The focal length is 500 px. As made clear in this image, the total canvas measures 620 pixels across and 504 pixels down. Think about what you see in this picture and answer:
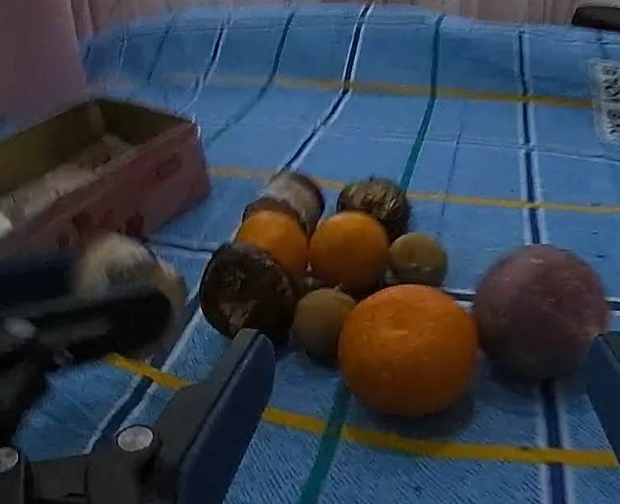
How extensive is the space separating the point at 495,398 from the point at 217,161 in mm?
249

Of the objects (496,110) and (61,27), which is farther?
(61,27)

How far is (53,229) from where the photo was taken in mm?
230

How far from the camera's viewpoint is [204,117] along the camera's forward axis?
16.46 inches

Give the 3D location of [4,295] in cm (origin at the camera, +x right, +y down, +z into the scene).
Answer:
(-10.3, 1.7, 14.4)

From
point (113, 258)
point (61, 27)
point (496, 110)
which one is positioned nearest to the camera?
point (113, 258)

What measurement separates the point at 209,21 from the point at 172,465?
528mm

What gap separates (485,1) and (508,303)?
2.087 m

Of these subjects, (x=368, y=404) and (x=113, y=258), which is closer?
(x=113, y=258)

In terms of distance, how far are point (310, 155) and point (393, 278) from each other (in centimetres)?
14.2

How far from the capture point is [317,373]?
7.47 inches

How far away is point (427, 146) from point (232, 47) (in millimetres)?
265

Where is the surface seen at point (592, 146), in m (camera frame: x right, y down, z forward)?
(0.202, -0.075, 0.314)

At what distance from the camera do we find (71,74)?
523 mm

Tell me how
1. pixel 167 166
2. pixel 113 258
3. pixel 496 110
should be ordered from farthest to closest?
1. pixel 496 110
2. pixel 167 166
3. pixel 113 258

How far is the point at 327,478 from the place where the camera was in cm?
15.2

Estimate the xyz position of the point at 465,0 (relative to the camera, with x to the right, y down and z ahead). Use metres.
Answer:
(0.562, -0.961, 1.675)

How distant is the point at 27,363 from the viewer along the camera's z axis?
0.336 feet

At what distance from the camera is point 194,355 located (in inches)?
8.01

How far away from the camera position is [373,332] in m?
0.158

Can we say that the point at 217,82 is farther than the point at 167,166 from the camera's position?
Yes

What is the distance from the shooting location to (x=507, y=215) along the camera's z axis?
257 millimetres

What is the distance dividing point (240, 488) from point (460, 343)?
0.087m
